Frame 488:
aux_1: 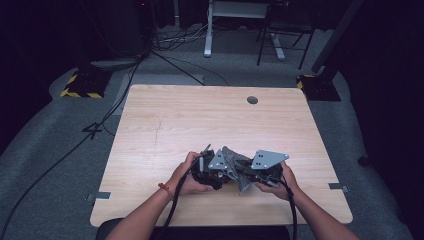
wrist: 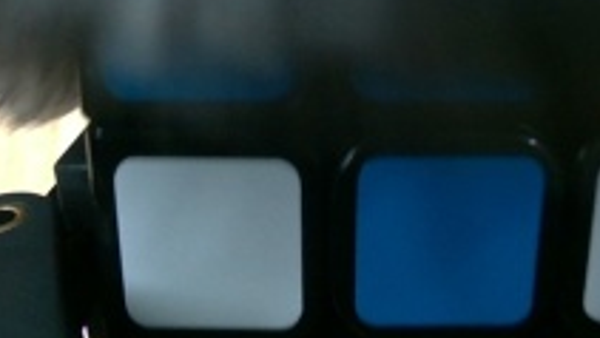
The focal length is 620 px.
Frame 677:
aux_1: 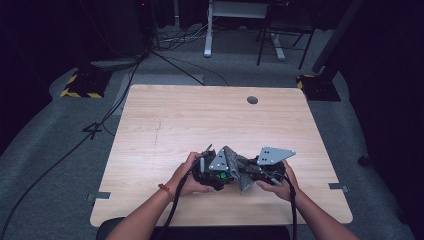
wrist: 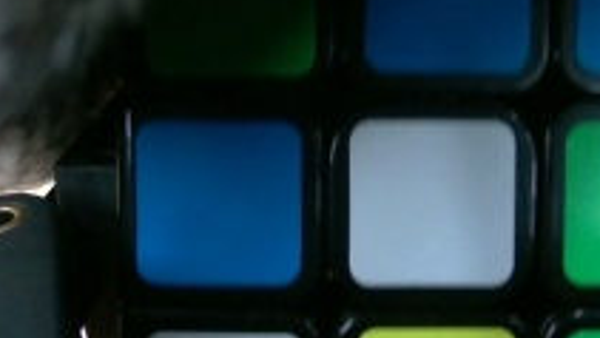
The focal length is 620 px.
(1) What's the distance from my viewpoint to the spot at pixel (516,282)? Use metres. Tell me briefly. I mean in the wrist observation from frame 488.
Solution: Maybe 0.066 meters.
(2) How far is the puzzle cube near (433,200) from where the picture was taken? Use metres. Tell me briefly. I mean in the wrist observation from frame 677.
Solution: Estimated at 0.067 meters.
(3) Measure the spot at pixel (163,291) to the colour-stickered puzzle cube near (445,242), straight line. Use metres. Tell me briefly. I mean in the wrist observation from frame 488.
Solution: They're about 0.031 meters apart.
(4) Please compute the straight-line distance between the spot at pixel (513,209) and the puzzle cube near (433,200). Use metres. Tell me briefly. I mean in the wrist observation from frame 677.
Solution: roughly 0.009 meters
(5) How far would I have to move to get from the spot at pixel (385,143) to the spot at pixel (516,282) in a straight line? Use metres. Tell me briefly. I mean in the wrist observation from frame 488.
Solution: Just about 0.021 meters.
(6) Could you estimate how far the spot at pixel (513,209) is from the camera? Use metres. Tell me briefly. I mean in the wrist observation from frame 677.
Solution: Close to 0.066 meters.
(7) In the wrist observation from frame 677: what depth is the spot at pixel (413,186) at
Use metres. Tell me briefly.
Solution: About 0.067 meters from the camera.
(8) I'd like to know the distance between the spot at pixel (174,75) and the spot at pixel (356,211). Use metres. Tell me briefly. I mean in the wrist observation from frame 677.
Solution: Just about 0.025 meters.
